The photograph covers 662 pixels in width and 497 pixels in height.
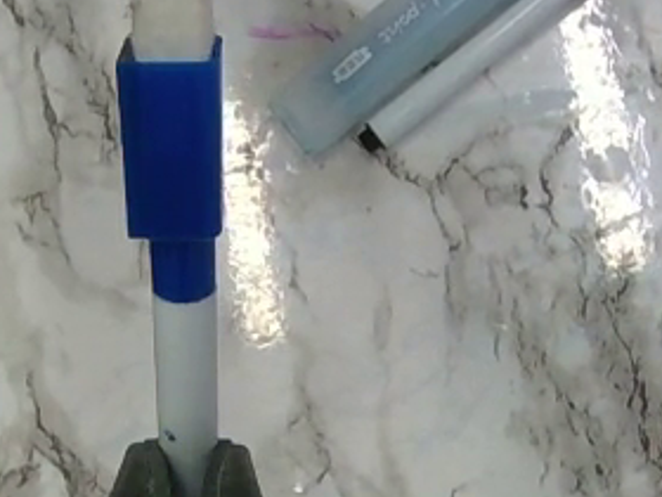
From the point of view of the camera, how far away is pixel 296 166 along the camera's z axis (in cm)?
29.5

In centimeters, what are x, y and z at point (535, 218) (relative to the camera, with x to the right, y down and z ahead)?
(5.8, -0.8, 27.8)

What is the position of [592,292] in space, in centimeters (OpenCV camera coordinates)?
(7.3, 1.3, 27.2)

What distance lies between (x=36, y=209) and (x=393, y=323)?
0.129m

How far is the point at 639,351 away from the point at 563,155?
60 millimetres

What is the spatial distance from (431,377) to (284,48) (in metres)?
0.113

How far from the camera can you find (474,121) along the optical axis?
286 millimetres

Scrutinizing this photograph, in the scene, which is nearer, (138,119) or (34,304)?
(138,119)

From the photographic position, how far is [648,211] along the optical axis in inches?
10.69

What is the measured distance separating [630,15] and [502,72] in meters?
0.038

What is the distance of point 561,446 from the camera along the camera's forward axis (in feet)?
0.877

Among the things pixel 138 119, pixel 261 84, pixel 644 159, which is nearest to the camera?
pixel 138 119

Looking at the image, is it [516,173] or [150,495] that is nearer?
[150,495]

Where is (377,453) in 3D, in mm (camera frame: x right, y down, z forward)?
(14, 62, 278)

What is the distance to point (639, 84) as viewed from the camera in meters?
0.277

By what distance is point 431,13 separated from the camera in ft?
0.914

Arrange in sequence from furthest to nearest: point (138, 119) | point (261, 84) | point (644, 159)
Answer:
point (261, 84)
point (644, 159)
point (138, 119)

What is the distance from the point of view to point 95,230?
0.308 metres

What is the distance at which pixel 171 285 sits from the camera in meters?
0.120

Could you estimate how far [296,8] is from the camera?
30.3 cm

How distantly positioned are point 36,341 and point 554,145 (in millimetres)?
177

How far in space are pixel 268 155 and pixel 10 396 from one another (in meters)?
0.120

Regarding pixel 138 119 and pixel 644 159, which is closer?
pixel 138 119
